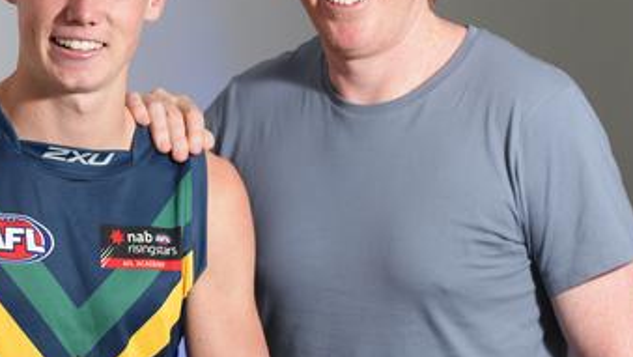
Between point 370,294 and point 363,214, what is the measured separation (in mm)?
101

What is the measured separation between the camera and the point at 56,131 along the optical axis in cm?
231

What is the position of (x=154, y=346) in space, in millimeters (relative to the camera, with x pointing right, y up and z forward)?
(-189, -196, 2309)

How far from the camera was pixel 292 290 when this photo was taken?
2.52 meters

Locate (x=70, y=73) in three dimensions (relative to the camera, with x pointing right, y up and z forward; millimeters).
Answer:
(-280, 119, 2243)

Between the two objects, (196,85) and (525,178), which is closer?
(525,178)

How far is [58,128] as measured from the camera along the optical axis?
7.59ft

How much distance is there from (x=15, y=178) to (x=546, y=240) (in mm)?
666

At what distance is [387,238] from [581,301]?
0.25m

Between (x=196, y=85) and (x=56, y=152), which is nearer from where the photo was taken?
(x=56, y=152)

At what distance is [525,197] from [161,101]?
47cm

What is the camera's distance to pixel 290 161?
8.46 feet

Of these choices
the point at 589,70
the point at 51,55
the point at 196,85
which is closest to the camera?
the point at 51,55

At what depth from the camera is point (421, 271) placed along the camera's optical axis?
97.1 inches

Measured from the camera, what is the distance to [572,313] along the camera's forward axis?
8.19 feet

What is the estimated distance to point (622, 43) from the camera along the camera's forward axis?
263 inches

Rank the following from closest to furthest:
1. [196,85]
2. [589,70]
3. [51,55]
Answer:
[51,55]
[196,85]
[589,70]

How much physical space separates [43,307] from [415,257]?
0.48m

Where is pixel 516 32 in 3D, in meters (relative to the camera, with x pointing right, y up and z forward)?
(0.59, 0.43, 5.85)

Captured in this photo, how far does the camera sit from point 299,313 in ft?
8.28

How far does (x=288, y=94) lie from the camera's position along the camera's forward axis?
2650mm

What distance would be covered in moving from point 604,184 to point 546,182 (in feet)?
0.24

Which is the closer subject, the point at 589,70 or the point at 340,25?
the point at 340,25
